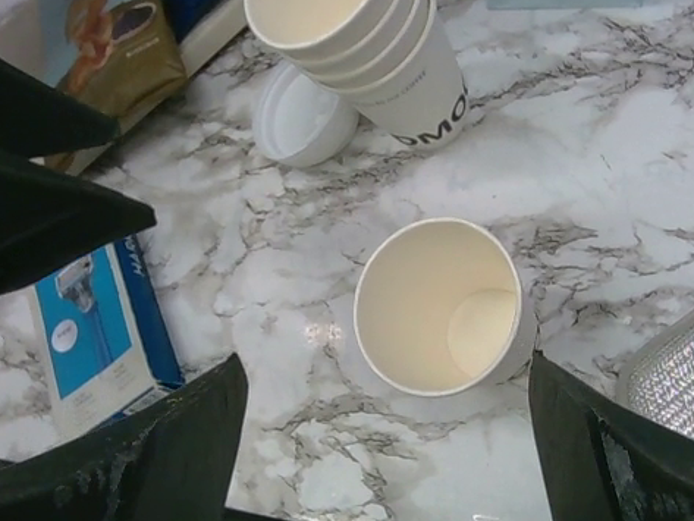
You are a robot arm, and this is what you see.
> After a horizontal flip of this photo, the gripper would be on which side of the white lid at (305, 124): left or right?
Left
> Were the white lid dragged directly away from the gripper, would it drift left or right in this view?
Left
